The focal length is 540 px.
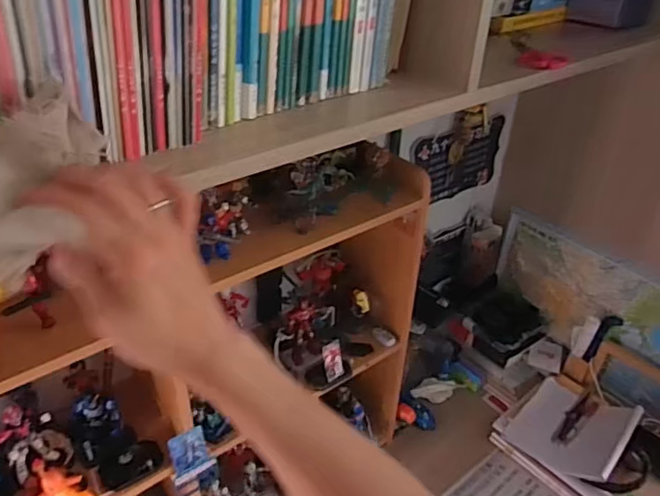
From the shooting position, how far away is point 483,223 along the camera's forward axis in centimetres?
115.4

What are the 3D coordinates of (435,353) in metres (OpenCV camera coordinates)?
(0.218, 0.217, 1.131)

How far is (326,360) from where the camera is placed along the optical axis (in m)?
0.77

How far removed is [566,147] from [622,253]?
0.21 meters

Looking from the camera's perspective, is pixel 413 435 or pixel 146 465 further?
pixel 413 435

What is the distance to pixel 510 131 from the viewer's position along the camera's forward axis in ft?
3.53

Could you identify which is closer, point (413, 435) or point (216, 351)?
point (216, 351)

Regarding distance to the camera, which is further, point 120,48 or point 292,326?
point 292,326

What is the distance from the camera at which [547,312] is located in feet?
3.78

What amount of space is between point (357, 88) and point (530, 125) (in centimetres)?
62.0

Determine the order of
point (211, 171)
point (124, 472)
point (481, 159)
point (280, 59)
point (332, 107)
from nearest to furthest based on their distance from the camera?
1. point (211, 171)
2. point (280, 59)
3. point (332, 107)
4. point (124, 472)
5. point (481, 159)

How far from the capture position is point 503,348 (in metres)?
1.15

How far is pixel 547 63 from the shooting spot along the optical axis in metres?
0.62

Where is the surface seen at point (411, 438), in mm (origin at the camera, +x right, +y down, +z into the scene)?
(152, 357, 1027)

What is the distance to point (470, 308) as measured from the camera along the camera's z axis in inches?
49.42

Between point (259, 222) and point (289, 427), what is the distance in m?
0.35

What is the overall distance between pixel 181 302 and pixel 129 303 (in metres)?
0.03

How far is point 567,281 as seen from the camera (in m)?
1.09

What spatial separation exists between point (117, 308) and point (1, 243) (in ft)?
0.24

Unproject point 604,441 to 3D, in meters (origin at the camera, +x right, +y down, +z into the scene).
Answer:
(0.461, 0.326, 0.934)

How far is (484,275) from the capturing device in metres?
1.25

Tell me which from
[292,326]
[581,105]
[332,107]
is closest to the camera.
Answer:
[332,107]

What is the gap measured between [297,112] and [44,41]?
0.761ft
